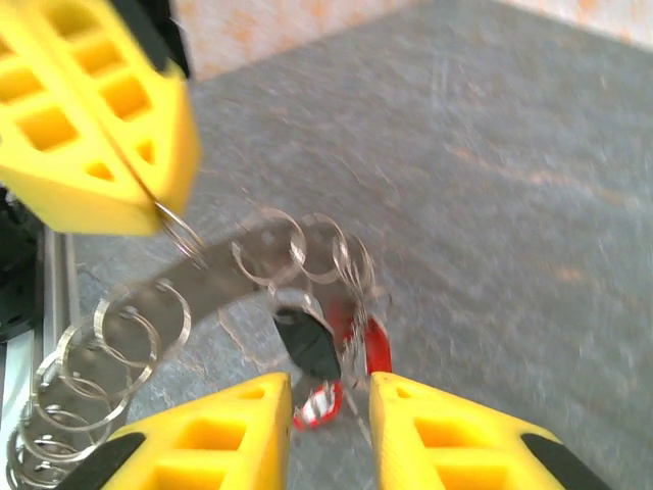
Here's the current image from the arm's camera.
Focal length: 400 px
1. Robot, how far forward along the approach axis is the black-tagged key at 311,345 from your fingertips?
Approximately 42 millimeters.
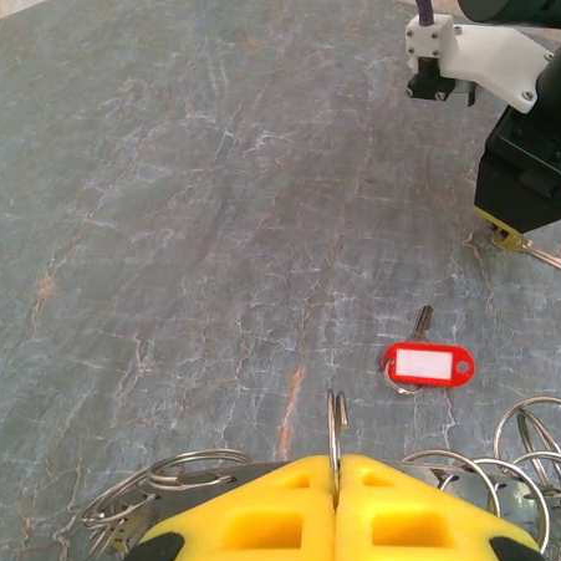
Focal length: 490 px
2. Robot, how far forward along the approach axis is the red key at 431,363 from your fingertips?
Approximately 154 millimeters.
